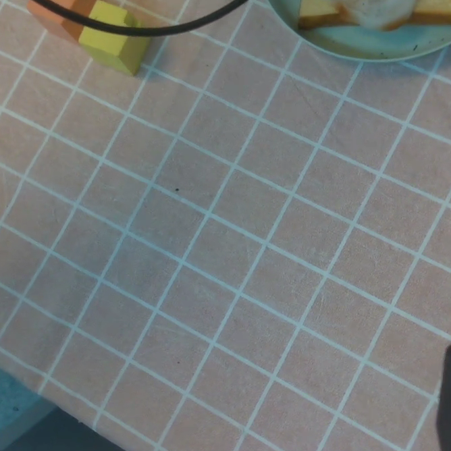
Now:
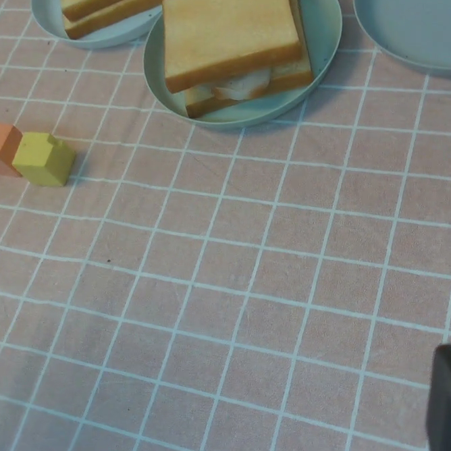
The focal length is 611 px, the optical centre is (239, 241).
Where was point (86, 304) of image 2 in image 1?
[145, 234]
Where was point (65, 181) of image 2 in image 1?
[135, 70]
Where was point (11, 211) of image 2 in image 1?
[68, 90]
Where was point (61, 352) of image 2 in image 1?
[114, 280]
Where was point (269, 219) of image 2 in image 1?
[368, 191]
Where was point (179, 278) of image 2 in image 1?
[253, 233]
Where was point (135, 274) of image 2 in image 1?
[204, 213]
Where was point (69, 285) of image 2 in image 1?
[128, 205]
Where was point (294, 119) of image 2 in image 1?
[427, 68]
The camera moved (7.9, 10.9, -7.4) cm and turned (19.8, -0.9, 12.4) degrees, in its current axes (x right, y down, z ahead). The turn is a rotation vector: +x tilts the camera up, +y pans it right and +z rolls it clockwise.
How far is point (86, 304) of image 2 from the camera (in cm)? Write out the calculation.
In image 1: (145, 234)
Lens distortion: small
With the camera's turn undone = (145, 234) rotated by (-19.8, 0.9, -12.4) degrees = (174, 472)
Disparity in y = 472 - 304 = 168 px
Pixels from centre = 472 - 241 = 231 px
Depth = (focal length · move down - pixels from centre · move ahead) / disparity = (611 · 10.9 - 231 · (-7.4)) / 168 = (6659.9 - (-1709.4)) / 168 = 8369.3 / 168 = 49.8 cm
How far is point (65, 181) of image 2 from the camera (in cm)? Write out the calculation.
In image 1: (135, 70)
Lens distortion: small
With the camera's turn undone = (135, 70) rotated by (-19.8, 0.9, -12.4) degrees = (137, 308)
Disparity in y = 308 - 181 = 127 px
Pixels from centre = 308 - 241 = 67 px
Depth = (focal length · move down - pixels from centre · move ahead) / disparity = (611 · 10.9 - 67 · (-7.4)) / 127 = (6659.9 - (-495.8)) / 127 = 7155.7 / 127 = 56.3 cm
